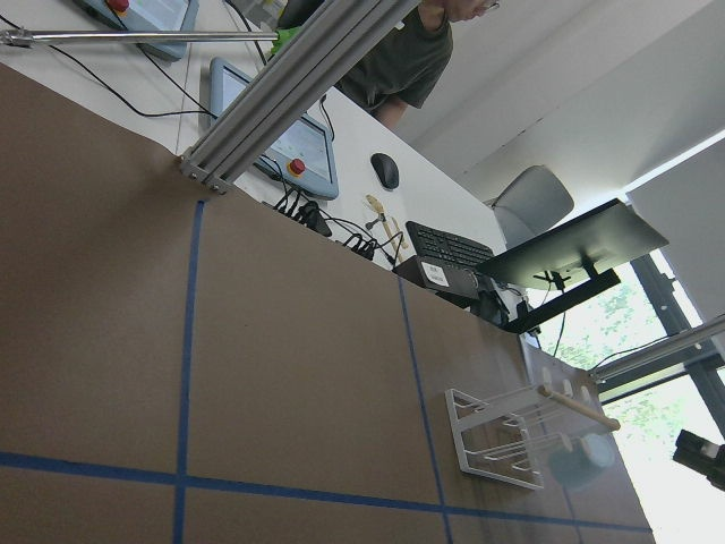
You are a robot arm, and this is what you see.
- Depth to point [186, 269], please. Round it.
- Around 60 cm
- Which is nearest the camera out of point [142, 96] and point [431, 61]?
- Point [142, 96]
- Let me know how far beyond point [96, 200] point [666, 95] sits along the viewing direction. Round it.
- Around 172 cm
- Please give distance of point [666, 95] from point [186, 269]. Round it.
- Around 239 cm
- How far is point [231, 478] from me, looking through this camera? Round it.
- Around 52 cm
